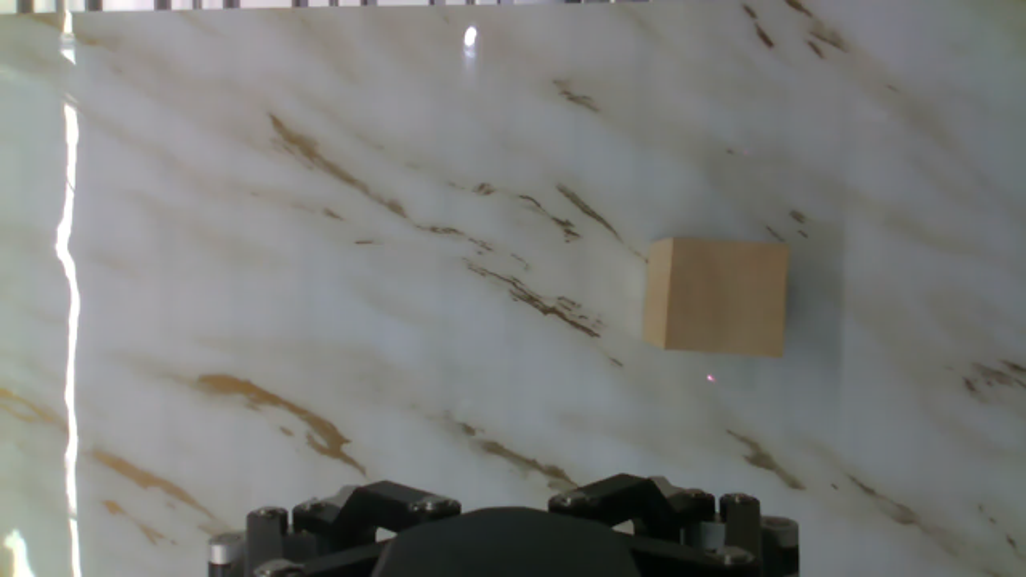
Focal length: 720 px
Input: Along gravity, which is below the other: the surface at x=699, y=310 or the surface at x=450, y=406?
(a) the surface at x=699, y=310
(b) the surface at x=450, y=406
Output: (b) the surface at x=450, y=406
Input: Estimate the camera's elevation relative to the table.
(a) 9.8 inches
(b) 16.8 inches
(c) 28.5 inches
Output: (b) 16.8 inches
